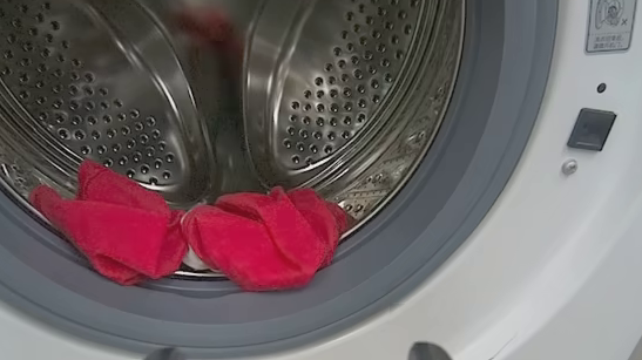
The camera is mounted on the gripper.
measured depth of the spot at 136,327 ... 32.4 cm.
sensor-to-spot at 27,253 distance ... 29.8 cm.
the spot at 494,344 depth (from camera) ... 37.0 cm.
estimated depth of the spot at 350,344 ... 37.2 cm.
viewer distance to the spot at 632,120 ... 31.7 cm.
